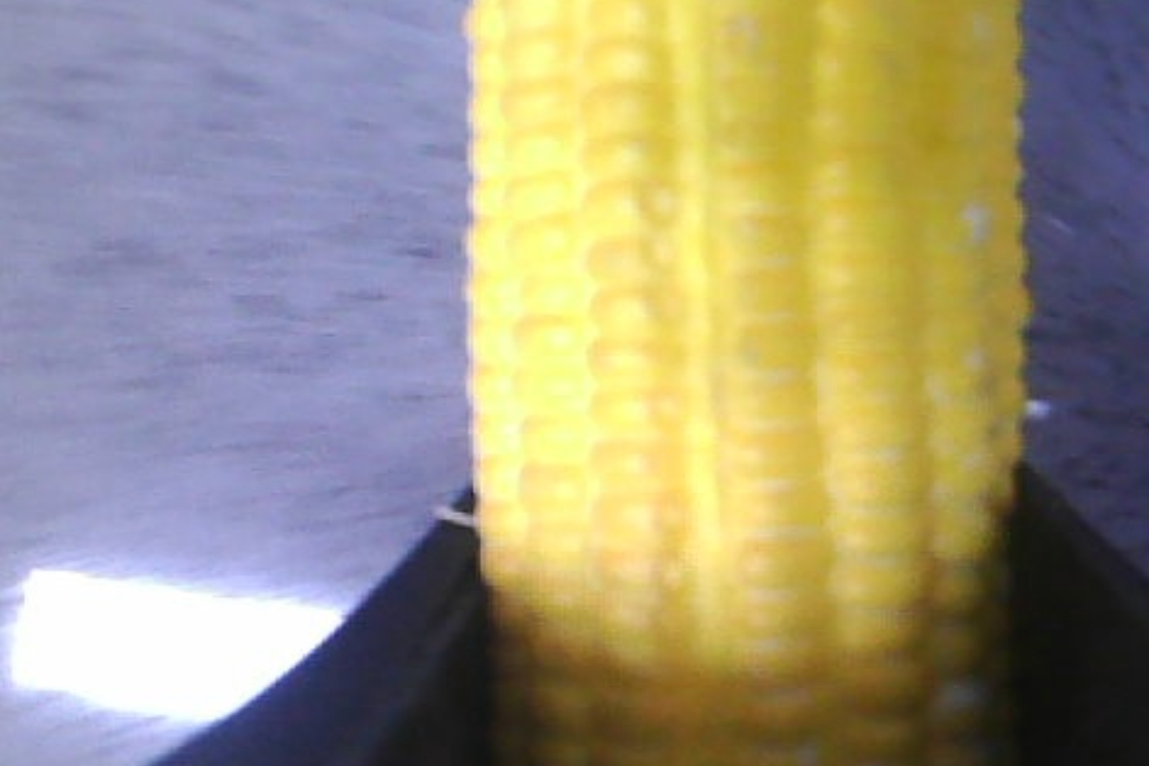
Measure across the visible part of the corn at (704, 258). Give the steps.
Real size ≈ 4.4 cm
Edge pixels: (472, 258), (1020, 258)
Apparent size = 1020 − 472 = 548 px
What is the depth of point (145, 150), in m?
0.192
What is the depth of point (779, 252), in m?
0.086
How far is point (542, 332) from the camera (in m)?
0.089
